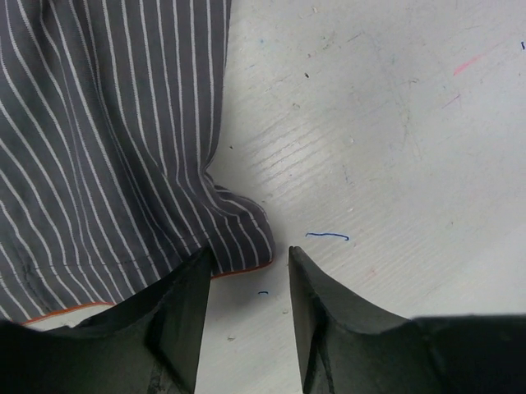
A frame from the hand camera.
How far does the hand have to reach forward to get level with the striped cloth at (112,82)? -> About 0.036 metres, forward only.
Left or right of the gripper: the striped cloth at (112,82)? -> From what I can see, left.
